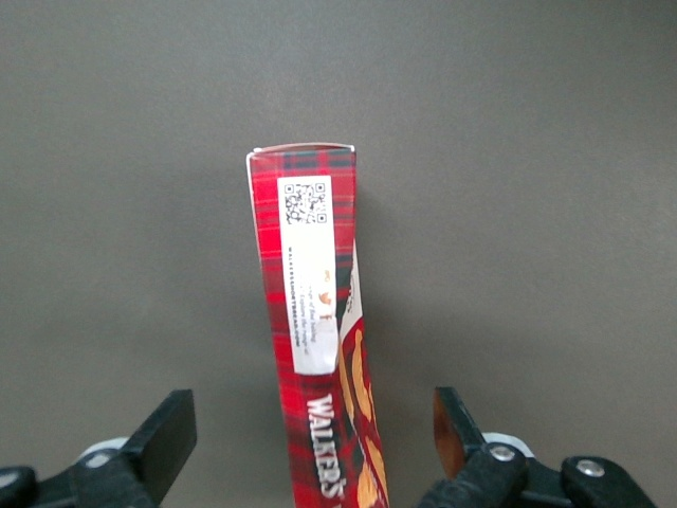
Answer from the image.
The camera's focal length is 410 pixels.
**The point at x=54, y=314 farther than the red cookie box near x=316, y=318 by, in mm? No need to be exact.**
The point at x=54, y=314 is 106 millimeters farther back.

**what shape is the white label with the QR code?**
Long, narrow rectangle

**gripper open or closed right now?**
The gripper is open, with a wide gap between its two fingers.

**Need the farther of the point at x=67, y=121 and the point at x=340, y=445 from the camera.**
The farther one is the point at x=67, y=121.

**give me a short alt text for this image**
A red tartan Walkers box lies on a plain gray surface in front of a robot gripper.

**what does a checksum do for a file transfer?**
It lets you check whether the data was corrupted or changed along the way.

